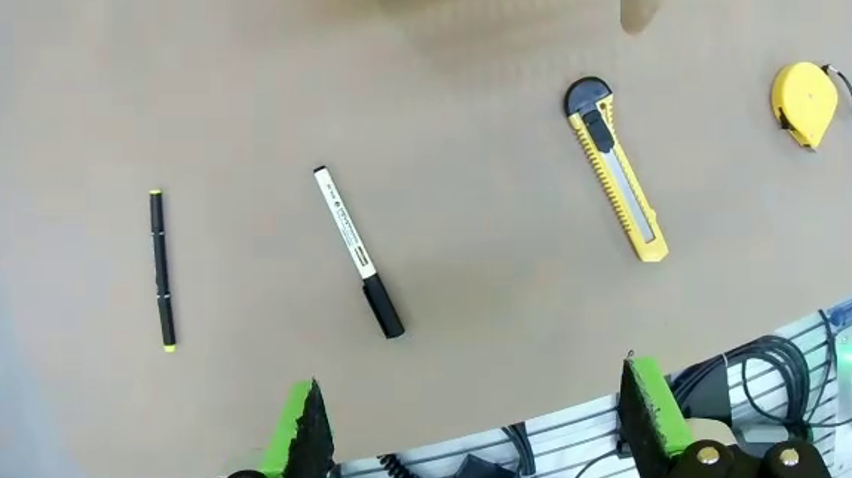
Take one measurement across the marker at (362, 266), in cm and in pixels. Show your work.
Physical size ≈ 13.6 cm
Edges: (316, 168), (396, 336)
Apparent size = √((396 - 316)² + (336 - 168)²) = 186 px
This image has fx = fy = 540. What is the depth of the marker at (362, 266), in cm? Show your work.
Distance from the camera = focal length · physical size / apparent size = 540 · 13.6 / 186 = 39.5 cm
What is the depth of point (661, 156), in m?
0.381
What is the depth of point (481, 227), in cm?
39.1
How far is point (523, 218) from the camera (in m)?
0.389
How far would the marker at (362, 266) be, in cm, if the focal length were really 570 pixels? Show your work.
Distance from the camera = focal length · physical size / apparent size = 570 · 13.6 / 186 = 41.7 cm
